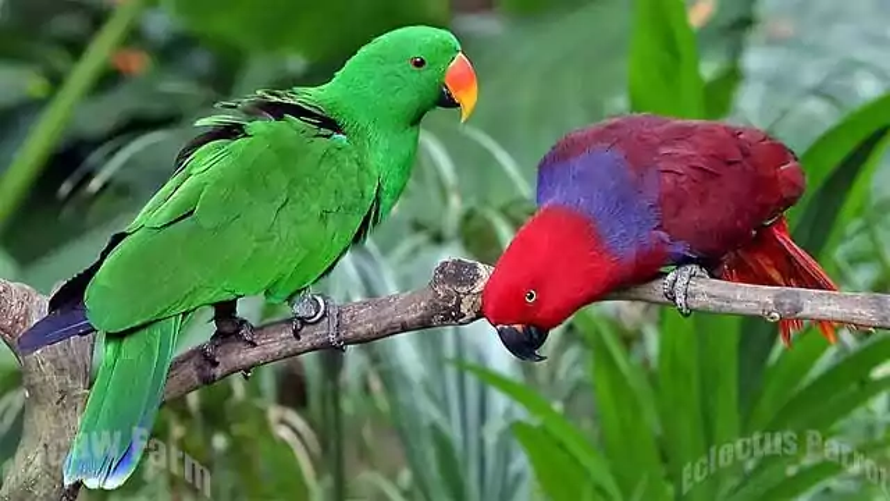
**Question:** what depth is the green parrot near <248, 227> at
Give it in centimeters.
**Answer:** 113.5

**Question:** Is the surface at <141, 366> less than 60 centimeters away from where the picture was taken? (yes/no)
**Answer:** No.

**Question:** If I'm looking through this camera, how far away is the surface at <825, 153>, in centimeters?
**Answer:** 129.5

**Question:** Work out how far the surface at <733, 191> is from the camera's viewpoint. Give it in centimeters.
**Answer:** 120.1

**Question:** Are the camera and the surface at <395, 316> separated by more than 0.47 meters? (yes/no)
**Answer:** Yes.

